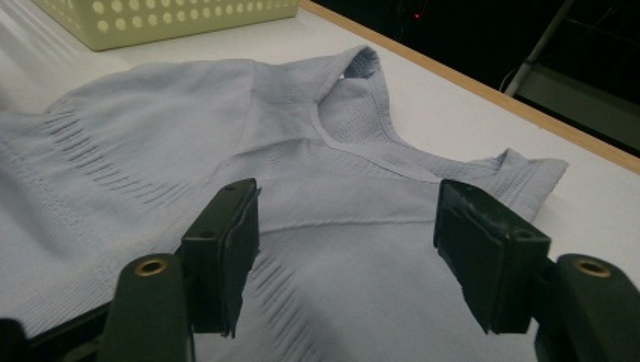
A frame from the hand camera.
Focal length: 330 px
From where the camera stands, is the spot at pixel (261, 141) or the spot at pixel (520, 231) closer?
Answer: The spot at pixel (520, 231)
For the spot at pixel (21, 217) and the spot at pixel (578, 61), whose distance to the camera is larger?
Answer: The spot at pixel (578, 61)
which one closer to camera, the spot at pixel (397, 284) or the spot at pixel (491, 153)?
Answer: The spot at pixel (397, 284)
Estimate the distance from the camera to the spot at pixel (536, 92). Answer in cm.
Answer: ~145.3 centimetres
